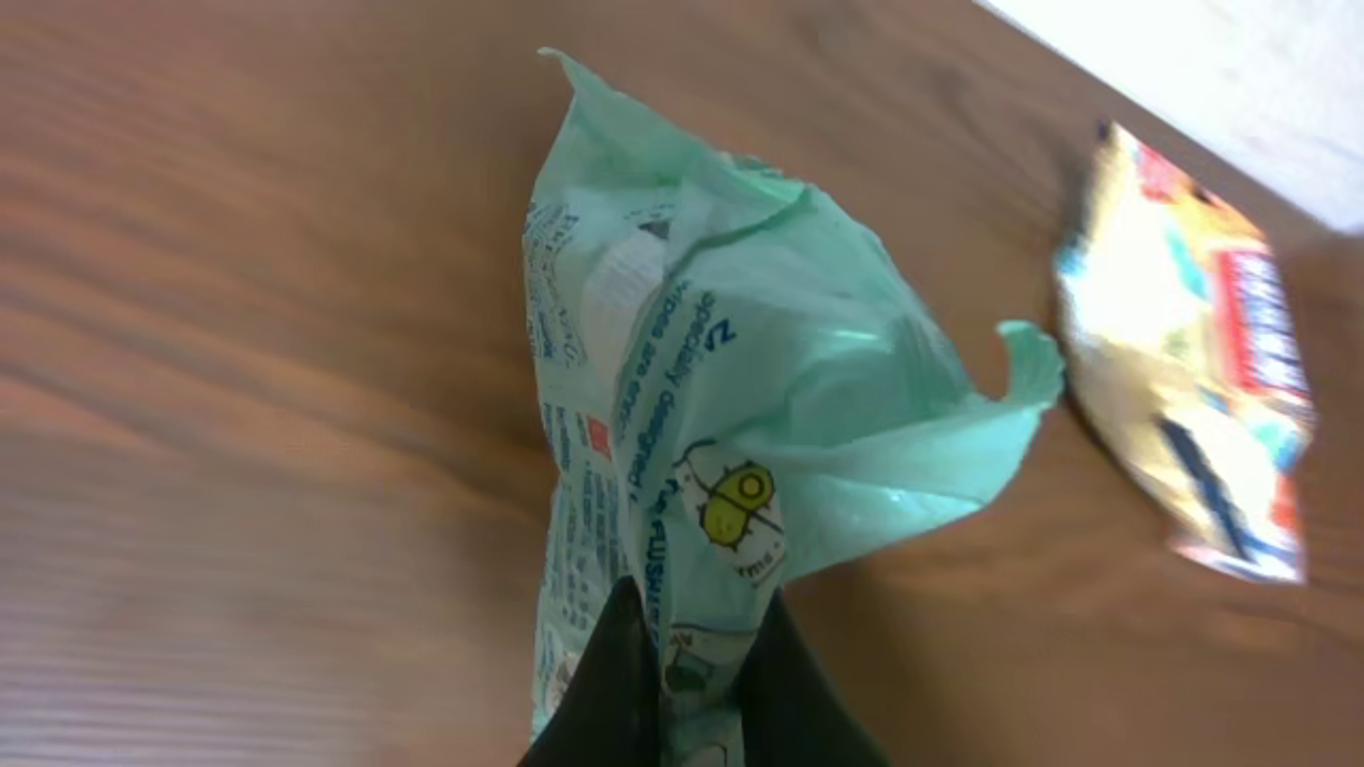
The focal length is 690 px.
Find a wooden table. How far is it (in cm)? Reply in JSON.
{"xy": [235, 299], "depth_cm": 20.1}
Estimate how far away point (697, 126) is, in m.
0.296
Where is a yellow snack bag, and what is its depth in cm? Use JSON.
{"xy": [1194, 365], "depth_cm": 34.2}
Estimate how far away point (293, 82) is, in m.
0.223
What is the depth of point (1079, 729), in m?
0.315
